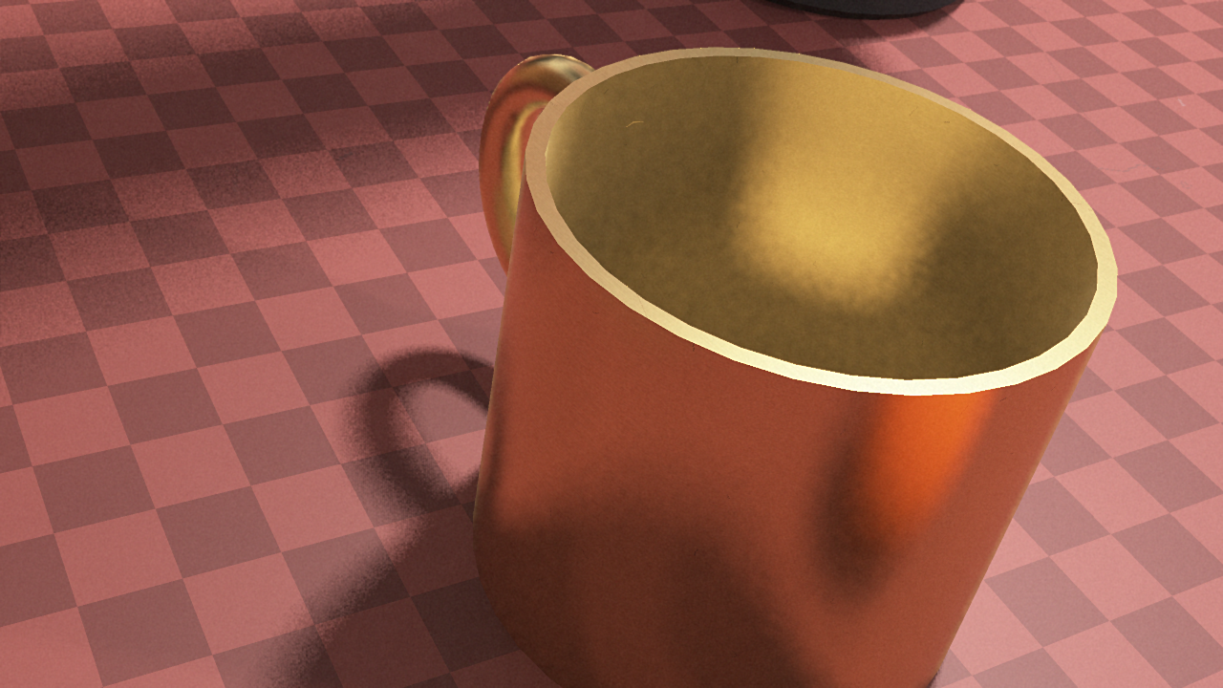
> Measure the straight-line distance from the mug near (725,454) to pixel (1133,370). No need to be exact.
18 centimetres
> At what distance from the camera does the mug near (725,454) appear? No need to be exact.
19 centimetres
> Is the distance from the camera to pixel (1133,370) greater than the distance to pixel (311,406)? True or false?
True
> Between pixel (936,392) and pixel (710,39), what's the distance? No need to be exact.
26 centimetres
> what is distance of pixel (242,331) to the camera
No need to be exact.
30 centimetres
> In this image, which is closer: pixel (936,392) or pixel (1032,560)?
Pixel (936,392)
